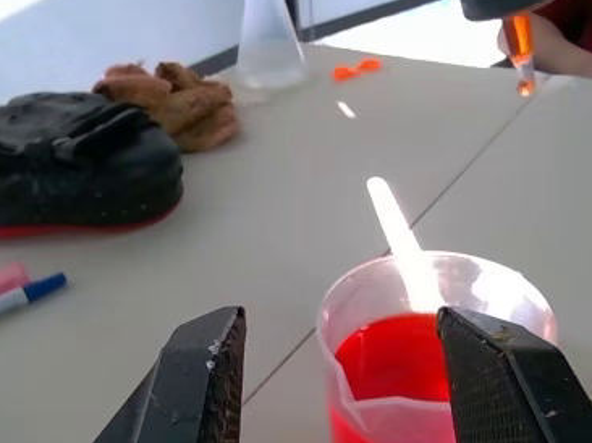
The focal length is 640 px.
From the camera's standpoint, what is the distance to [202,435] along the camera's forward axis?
66mm

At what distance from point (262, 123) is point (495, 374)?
0.636 meters

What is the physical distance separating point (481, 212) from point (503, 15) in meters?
0.277

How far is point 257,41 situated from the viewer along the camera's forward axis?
780 mm

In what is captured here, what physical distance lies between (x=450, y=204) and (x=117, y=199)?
0.272 meters

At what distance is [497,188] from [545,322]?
300mm

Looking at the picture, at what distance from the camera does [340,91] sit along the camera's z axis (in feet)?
2.518

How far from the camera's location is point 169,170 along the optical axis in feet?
1.820

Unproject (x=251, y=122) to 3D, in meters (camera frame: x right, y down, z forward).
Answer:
(-0.049, -0.108, 0.708)

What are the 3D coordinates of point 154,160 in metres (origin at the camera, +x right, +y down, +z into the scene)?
(-0.121, -0.051, 0.548)

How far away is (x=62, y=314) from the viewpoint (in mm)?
449

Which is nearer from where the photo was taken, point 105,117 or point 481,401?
point 481,401

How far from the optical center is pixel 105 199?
518 mm

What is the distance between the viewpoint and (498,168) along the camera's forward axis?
0.574m

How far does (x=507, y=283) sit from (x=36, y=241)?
41.0 centimetres

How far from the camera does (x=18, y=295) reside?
0.459 metres

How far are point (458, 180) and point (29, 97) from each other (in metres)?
0.411

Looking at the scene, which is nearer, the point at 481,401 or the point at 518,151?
the point at 481,401

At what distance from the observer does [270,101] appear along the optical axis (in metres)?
0.755

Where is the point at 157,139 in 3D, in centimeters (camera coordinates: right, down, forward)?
(-12.1, -7.1, 56.6)
